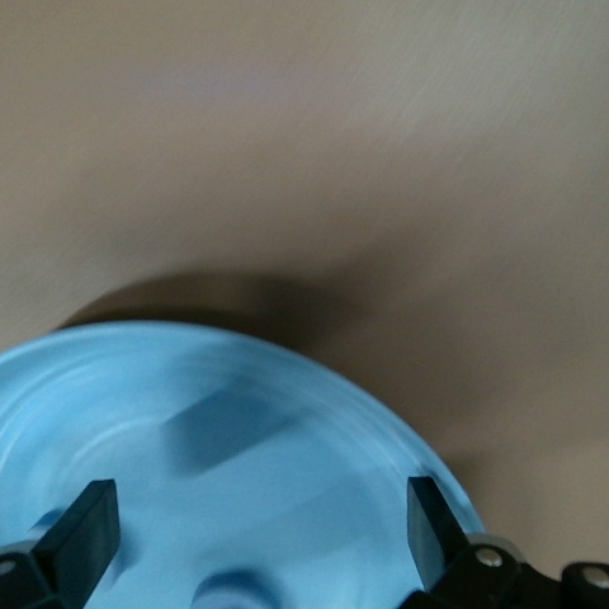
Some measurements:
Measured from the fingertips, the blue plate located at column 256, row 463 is 0.9 cm away.
